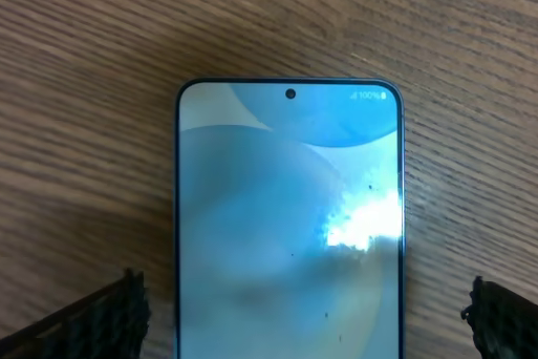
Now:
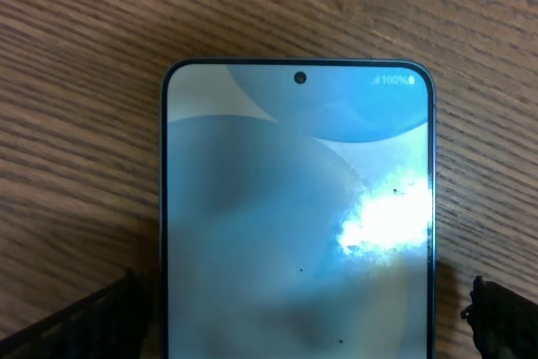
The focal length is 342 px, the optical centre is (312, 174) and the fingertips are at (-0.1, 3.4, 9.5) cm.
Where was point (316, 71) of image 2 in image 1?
[303, 88]
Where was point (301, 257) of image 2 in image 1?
[288, 243]
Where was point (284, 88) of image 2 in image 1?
[277, 102]
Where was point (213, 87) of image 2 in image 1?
[218, 102]
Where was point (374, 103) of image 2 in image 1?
[352, 114]
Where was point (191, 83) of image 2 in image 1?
[200, 98]
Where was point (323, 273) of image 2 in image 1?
[309, 256]
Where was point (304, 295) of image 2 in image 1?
[294, 273]
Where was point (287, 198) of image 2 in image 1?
[281, 194]
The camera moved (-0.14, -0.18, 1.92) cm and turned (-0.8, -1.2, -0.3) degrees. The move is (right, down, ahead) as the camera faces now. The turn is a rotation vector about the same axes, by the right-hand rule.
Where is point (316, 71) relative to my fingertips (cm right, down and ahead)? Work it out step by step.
Same point in image 1: (303, 88)
Lens distortion: small
Without the rotation = (303, 88) rotated by (0.8, 1.2, 0.3) degrees = (311, 83)
Parallax in y = 83 - 71 = 12 px
Pixels from centre = 83 - 174 = -91 px
Depth = (focal length * move down - pixels from centre * move ahead) / parallax = (342 * (-0.18) - (-91) * 1.92) / 12 = (-61.56 - (-174.72)) / 12 = 113.16 / 12 = 9.4 cm
Right of the camera = (x - centre x) * depth / focal length = (316 - 312) * 9.4 / 342 = 0.1 cm
Down from the camera = (y - centre y) * depth / focal length = (71 - 174) * 9.4 / 342 = -2.8 cm
Offset = (right, down, depth) - fingertips = (0.1, -2.8, 9.4) - (-0.1, 3.4, 9.5) = (0.2, -6.2, -0.1) cm
Between the fingers? no
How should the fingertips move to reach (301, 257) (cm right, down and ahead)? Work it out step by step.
Same point in image 1: (288, 243)
Lens distortion: small
Without the rotation = (288, 243) rotated by (0.8, 1.2, 0.3) degrees = (295, 238)
Parallax in y = 238 - 257 = -19 px
Pixels from centre = 238 - 174 = 64 px
Depth = (focal length * move down - pixels from centre * move ahead) / parallax = (342 * (-0.18) - 64 * 1.92) / (-19) = (-61.56 - 122.88) / (-19) = -184.44 / (-19) = 9.7 cm
Right of the camera = (x - centre x) * depth / focal length = (301 - 312) * 9.7 / 342 = -0.3 cm
Down from the camera = (y - centre y) * depth / focal length = (257 - 174) * 9.7 / 342 = 2.4 cm
Offset = (right, down, depth) - fingertips = (-0.3, 2.4, 9.7) - (-0.1, 3.4, 9.5) = (-0.2, -1.0, 0.2) cm
Between the fingers? maybe
